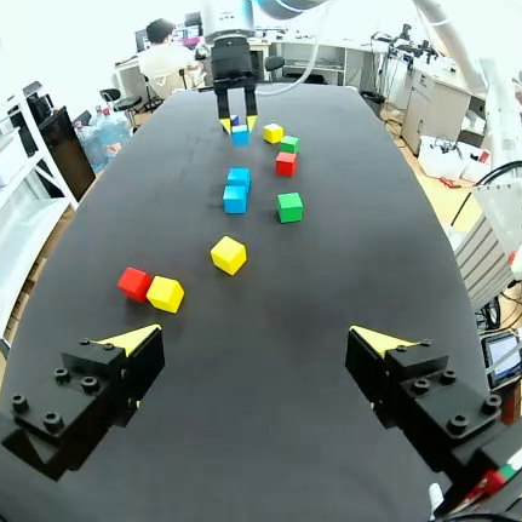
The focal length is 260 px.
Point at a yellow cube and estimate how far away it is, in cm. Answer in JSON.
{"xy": [230, 256], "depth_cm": 30.3}
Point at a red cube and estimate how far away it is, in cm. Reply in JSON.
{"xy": [136, 282], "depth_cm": 28.4}
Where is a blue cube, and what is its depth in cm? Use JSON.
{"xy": [235, 198], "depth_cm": 37.0}
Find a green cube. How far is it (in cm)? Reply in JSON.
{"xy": [288, 201], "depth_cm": 35.9}
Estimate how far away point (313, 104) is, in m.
0.668
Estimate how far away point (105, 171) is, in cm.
50.3
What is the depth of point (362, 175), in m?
0.439
